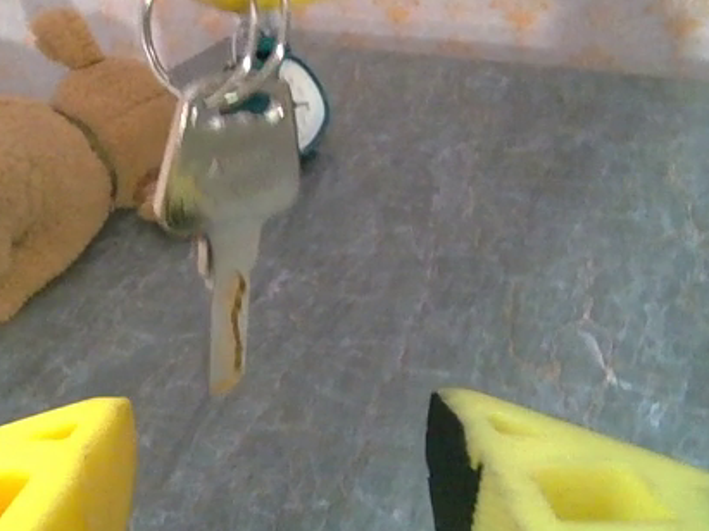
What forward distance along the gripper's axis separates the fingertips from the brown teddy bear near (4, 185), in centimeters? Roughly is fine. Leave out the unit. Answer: 30
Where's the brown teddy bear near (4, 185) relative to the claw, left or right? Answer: left
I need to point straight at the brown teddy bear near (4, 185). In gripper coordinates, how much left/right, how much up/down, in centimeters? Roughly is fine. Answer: left 17, down 11
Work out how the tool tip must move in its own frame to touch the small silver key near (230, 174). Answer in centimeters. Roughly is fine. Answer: left 1, up 3, forward 2
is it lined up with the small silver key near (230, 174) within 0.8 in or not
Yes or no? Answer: no
